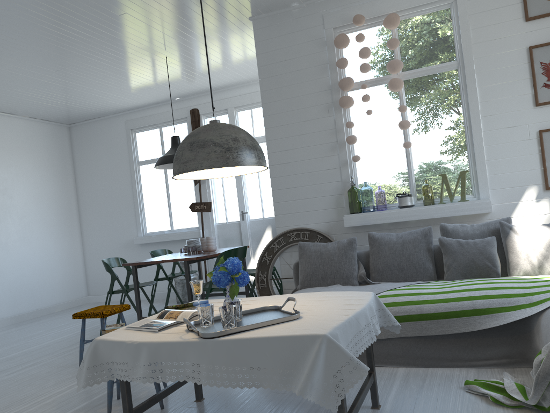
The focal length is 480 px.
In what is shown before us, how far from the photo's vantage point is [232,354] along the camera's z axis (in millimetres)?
2332

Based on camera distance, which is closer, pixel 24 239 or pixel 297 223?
pixel 297 223

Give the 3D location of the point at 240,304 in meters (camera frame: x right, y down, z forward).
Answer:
(-0.19, 0.50, 2.68)

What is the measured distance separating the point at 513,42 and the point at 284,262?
3309mm

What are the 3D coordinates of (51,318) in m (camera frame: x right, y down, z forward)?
(-3.87, 1.79, 8.23)

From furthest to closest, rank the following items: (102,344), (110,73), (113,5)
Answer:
(110,73) → (113,5) → (102,344)

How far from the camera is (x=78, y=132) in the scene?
9.72 meters

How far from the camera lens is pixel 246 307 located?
3.13 meters

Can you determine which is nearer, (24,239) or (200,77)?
(200,77)

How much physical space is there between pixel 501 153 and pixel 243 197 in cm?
461

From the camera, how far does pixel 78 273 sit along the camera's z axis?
9607 mm

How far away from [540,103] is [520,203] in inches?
38.1

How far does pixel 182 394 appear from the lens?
368 cm

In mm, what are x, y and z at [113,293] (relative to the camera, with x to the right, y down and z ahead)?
(-2130, 1027, 6264)

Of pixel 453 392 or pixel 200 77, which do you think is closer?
pixel 453 392

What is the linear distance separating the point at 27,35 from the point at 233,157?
13.6 ft

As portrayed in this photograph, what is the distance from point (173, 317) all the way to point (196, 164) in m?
0.97

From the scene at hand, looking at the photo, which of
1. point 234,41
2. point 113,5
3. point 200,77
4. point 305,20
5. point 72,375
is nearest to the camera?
point 72,375

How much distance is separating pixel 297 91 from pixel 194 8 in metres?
1.45

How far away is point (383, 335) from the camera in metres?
3.77

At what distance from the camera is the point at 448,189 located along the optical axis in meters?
4.86

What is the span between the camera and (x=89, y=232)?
971 cm

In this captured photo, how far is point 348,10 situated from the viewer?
525 centimetres
